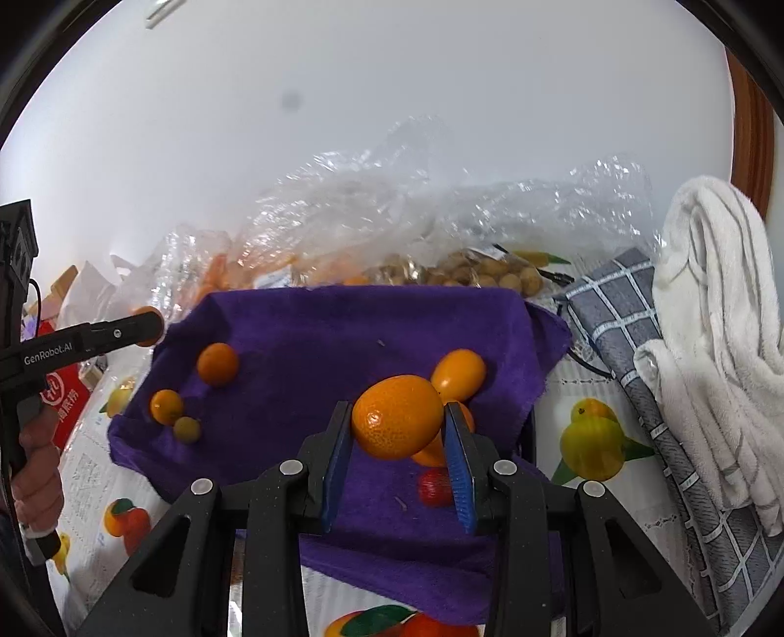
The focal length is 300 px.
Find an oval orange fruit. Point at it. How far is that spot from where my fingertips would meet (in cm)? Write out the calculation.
Where the fingertips would meet: at (400, 417), depth ≈ 12.9 cm
Oval orange fruit: at (458, 375), depth ≈ 18.7 cm
Ahead = object depth − fingertip depth = 18.7 − 12.9 = 5.8 cm
Right of the fingertips ≈ 3.7 cm
Down from the fingertips ≈ -1.1 cm
Straight-line distance = √(ahead² + right² + down²) = √(5.8² + 3.7² + (-1.1)²) = 7.0 cm
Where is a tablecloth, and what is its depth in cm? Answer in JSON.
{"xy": [588, 441], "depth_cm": 16.3}
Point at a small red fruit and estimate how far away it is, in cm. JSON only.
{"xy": [434, 487], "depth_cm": 14.4}
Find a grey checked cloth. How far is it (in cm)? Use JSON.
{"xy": [632, 343], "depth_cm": 17.1}
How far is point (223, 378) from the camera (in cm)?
23.1
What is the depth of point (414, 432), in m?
0.104
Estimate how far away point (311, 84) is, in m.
0.241
